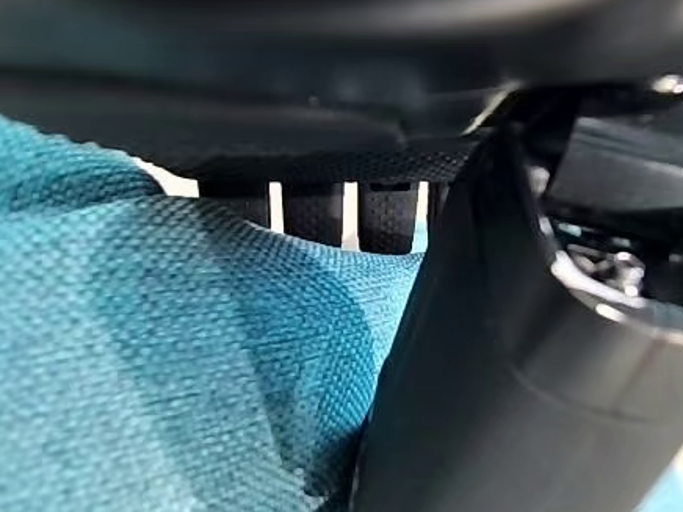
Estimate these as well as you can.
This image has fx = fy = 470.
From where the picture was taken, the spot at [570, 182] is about 6.0 centimetres away.
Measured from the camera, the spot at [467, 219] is 6.5 centimetres away.
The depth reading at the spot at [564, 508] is 6.6 centimetres.
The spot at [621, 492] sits 6.4 centimetres from the camera.
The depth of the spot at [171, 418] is 7.4 centimetres.
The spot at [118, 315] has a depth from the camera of 7.6 centimetres.
